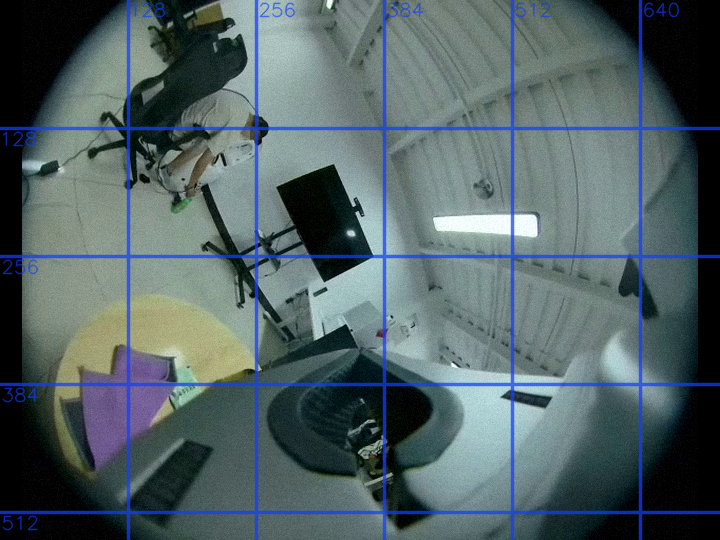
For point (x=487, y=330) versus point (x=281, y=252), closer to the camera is point (x=281, y=252).
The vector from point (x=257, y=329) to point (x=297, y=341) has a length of 3.8 ft.
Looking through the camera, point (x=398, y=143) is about 10.1 ft away.
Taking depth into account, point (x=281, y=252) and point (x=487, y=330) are 18.1 ft apart.
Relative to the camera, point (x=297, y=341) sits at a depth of 11.3 ft.
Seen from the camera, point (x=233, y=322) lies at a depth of 6.5 ft.
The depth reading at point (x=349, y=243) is 9.7 ft.
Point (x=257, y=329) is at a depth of 8.3 ft.
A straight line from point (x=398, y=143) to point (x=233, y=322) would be 15.7 ft long.
